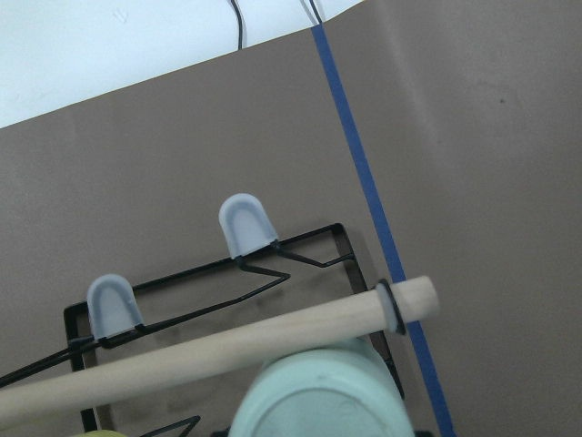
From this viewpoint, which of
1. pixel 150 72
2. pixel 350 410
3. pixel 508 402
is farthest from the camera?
pixel 150 72

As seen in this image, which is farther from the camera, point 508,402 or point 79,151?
point 79,151

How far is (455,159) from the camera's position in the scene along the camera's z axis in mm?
328

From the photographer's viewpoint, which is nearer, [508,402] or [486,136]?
[508,402]

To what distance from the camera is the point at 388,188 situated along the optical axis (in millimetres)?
330

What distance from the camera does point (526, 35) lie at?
1.115 ft

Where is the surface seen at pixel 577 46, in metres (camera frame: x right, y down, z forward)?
(0.227, -0.137, 0.332)

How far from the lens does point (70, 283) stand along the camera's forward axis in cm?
34.9

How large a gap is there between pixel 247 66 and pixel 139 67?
7.84 inches

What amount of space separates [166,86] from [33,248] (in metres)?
0.18

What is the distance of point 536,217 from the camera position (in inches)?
12.26

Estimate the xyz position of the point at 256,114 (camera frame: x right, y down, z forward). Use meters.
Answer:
(-0.029, -0.090, 0.358)

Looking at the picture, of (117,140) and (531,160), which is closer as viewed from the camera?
(531,160)

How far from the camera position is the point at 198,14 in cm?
50.5

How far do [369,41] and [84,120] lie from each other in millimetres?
260

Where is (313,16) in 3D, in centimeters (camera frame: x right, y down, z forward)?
(2.6, -23.5, 48.7)

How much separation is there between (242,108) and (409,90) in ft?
0.46

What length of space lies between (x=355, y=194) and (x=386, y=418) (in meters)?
0.22

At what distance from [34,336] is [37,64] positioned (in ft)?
1.16

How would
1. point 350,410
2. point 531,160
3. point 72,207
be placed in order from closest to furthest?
1. point 350,410
2. point 531,160
3. point 72,207

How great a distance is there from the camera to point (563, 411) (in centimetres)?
28.4

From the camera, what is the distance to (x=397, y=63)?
1.146 feet

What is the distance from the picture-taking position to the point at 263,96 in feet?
1.18
